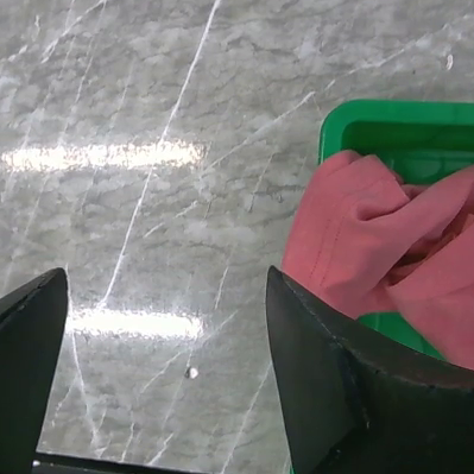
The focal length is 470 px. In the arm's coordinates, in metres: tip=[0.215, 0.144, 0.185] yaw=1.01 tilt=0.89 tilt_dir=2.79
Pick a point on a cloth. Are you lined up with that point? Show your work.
Cloth: at (449, 253)
Going straight down, the gripper lands at: (241, 248)
Error right in the image ≈ 0.119 m
Error up in the image ≈ 0.000 m
Image right, in the arm's axes = (cos(yaw), sin(yaw)) = (cos(1.01), sin(1.01)) = (0.532, 0.847)
Image up, in the arm's axes = (-sin(yaw), cos(yaw)) = (-0.847, 0.532)
Move = error right * image right + error up * image up = 0.119 * (0.532, 0.847) + 0.000 * (-0.847, 0.532) = (0.063, 0.101) m
Goal = tip + move = (0.215, 0.144) + (0.063, 0.101) = (0.278, 0.245) m
Length of the move = sqrt(0.063^2 + 0.101^2) = 0.119 m
Lined up (within 0.02 m)? 0.119 >= 0.02, so no
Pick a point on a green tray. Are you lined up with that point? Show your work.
Green tray: at (425, 140)
Going straight down, the gripper lands at: (241, 248)
Error right in the image ≈ 0.109 m
Error up in the image ≈ 0.064 m
Image right, in the arm's axes = (cos(yaw), sin(yaw)) = (cos(1.01), sin(1.01)) = (0.532, 0.847)
Image up, in the arm's axes = (-sin(yaw), cos(yaw)) = (-0.847, 0.532)
Move = error right * image right + error up * image up = 0.109 * (0.532, 0.847) + 0.064 * (-0.847, 0.532) = (0.004, 0.126) m
Goal = tip + move = (0.215, 0.144) + (0.004, 0.126) = (0.219, 0.270) m
Length of the move = sqrt(0.004^2 + 0.126^2) = 0.126 m
Lined up (within 0.02 m)? 0.126 >= 0.02, so no
